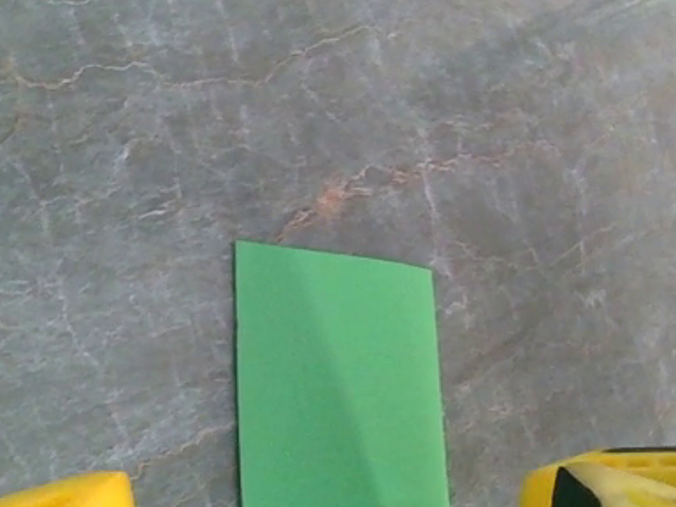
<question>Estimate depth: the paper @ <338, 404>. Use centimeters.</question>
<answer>I'd estimate 24.0 centimeters.</answer>
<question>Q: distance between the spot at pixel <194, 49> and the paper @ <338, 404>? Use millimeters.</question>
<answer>I get 129 millimeters.</answer>
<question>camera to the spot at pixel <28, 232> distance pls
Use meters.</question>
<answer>Its depth is about 0.176 meters.</answer>
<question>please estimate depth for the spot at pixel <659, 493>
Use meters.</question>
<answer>Close to 0.081 meters.</answer>
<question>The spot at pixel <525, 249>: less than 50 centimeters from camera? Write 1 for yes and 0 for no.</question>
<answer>1</answer>
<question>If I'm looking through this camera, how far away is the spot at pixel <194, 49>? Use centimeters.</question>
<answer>It's about 22.5 centimeters away.</answer>
